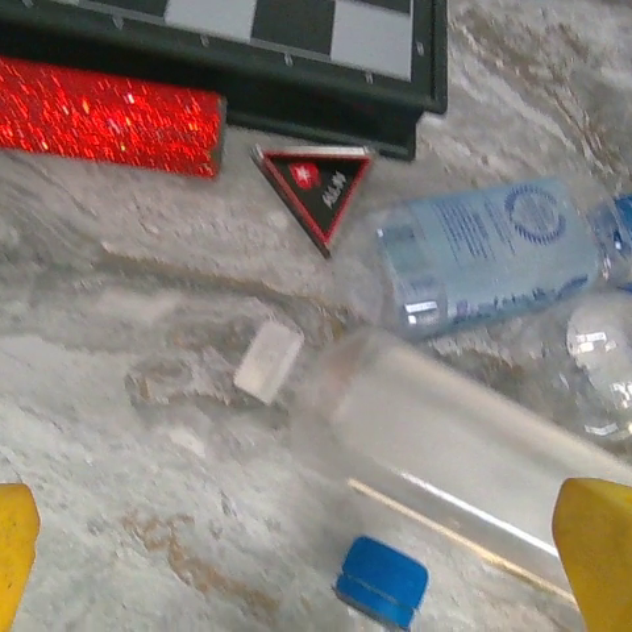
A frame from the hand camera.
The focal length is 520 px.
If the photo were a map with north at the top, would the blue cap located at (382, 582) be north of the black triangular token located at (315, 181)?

no

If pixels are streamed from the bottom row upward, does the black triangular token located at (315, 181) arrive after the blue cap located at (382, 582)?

yes

